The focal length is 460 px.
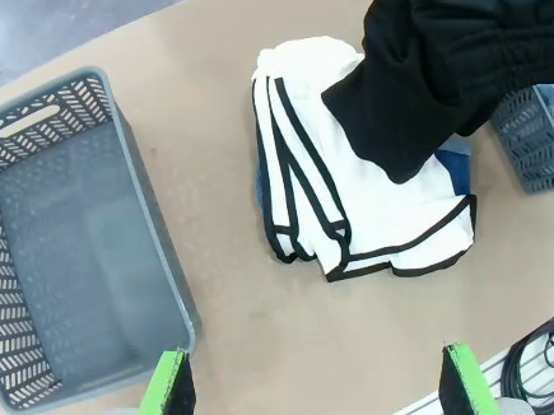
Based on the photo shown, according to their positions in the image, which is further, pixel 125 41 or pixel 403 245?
pixel 125 41

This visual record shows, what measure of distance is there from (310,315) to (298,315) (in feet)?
0.044

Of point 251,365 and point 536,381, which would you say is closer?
point 251,365

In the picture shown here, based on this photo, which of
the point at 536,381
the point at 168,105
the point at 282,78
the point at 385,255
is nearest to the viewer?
the point at 282,78

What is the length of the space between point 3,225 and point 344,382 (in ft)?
1.523

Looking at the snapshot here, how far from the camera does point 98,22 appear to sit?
1518 millimetres

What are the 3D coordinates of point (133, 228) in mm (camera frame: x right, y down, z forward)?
(-170, 24, 525)

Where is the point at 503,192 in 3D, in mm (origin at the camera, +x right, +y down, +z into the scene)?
(296, -20, 552)

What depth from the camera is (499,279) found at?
0.535 metres

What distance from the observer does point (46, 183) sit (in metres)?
0.528

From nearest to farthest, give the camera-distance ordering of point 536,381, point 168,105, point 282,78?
1. point 282,78
2. point 168,105
3. point 536,381

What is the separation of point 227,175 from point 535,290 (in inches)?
16.77

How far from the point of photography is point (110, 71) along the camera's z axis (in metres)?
0.559

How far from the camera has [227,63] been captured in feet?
1.855

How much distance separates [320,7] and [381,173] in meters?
0.263

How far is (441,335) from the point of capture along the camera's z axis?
522 mm

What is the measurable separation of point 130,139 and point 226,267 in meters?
0.181

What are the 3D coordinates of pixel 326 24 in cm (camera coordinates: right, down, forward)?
(6.4, -24.4, 57.9)

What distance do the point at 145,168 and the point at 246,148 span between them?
0.124m

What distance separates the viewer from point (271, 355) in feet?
1.680

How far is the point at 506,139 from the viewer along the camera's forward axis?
54.5 cm

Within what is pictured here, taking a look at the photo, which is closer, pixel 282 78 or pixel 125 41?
pixel 282 78

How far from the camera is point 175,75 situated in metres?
0.560
